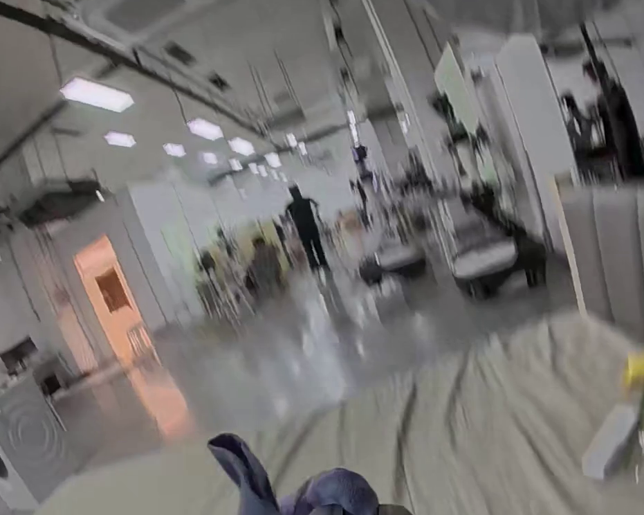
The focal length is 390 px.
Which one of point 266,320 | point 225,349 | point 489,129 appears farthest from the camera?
point 266,320

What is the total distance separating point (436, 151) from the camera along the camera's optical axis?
5730mm

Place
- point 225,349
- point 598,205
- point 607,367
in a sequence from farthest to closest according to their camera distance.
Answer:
point 225,349 > point 598,205 > point 607,367

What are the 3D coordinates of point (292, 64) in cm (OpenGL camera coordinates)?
(-65.7, 403.8, -770.1)

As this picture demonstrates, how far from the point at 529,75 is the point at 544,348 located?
2336 mm

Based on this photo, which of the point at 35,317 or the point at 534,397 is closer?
the point at 534,397

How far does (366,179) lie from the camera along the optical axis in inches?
158.74

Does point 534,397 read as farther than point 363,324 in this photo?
No

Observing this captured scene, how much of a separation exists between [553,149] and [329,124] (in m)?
5.797

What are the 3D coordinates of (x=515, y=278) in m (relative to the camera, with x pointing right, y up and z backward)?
(1.404, -0.111, -2.636)

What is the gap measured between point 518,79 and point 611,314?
2511 mm

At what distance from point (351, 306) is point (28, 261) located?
22.497 feet

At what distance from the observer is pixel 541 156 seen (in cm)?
271.4

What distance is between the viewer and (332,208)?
772.9cm

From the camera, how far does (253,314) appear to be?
19.432 feet

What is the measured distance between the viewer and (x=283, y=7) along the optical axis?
6469 mm

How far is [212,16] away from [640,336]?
24.553ft

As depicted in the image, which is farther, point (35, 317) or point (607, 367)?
point (35, 317)

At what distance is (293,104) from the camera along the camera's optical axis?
7846mm

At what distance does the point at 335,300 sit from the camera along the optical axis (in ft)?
15.462

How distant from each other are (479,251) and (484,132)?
88.5cm

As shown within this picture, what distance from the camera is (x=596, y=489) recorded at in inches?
15.90

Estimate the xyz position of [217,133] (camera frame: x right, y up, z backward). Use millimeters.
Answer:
(-2094, 2529, -7632)
